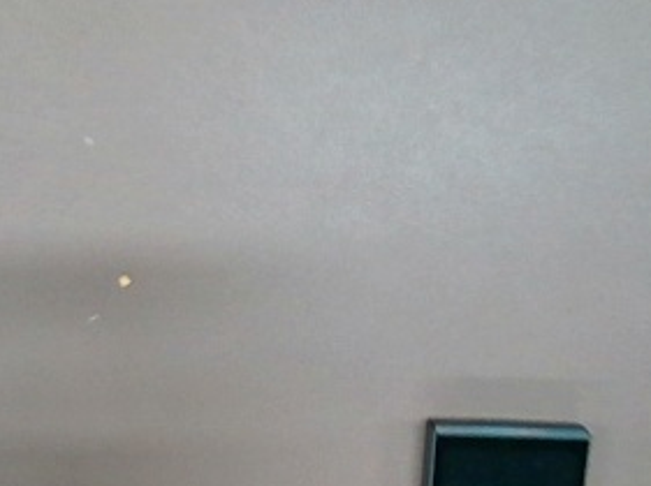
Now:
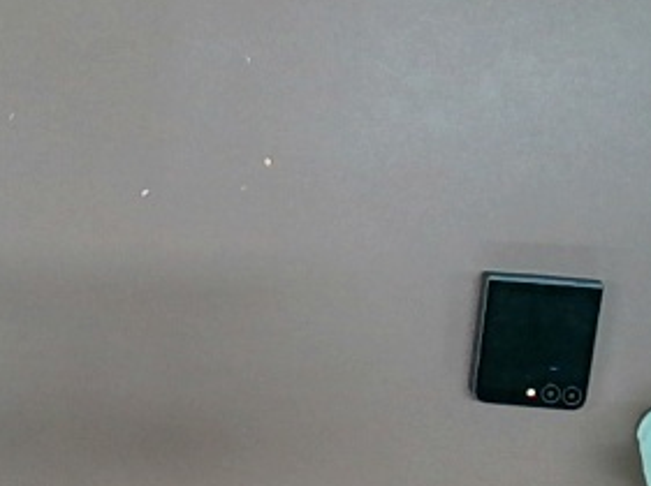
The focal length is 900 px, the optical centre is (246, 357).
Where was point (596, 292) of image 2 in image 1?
[581, 444]
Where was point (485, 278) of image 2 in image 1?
[430, 430]
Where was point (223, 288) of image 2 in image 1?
[72, 456]
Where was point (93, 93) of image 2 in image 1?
out of view
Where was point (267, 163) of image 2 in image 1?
[123, 284]
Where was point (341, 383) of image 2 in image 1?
out of view
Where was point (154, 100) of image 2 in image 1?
out of view
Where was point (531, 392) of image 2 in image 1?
out of view
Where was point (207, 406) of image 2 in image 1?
out of view
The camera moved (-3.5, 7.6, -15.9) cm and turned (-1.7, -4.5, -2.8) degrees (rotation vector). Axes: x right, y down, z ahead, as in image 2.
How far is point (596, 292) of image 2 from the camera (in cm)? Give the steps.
In image 1: (581, 444)
Lens distortion: small
Without the rotation = (581, 444) rotated by (1.7, 4.5, 2.8) degrees = (659, 438)
Parallax in y = 438 − 292 = 146 px
Pixels from centre = 438 − 357 = 81 px
Depth = (focal length × move down − pixels from centre × move ahead) ÷ parallax = (900 × 7.6 − 81 × (-15.9)) ÷ 146 = (6840 − (-1287.9)) ÷ 146 = 8127.9 ÷ 146 = 55.7 cm
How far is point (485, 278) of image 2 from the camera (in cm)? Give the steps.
In image 1: (430, 430)
Lens distortion: small
Without the rotation = (430, 430) rotated by (1.7, 4.5, 2.8) degrees = (501, 415)
Parallax in y = 415 − 278 = 137 px
Pixels from centre = 415 − 357 = 58 px
Depth = (focal length × move down − pixels from centre × move ahead) ÷ parallax = (900 × 7.6 − 58 × (-15.9)) ÷ 137 = (6840 − (-922.2)) ÷ 137 = 7762.2 ÷ 137 = 56.7 cm
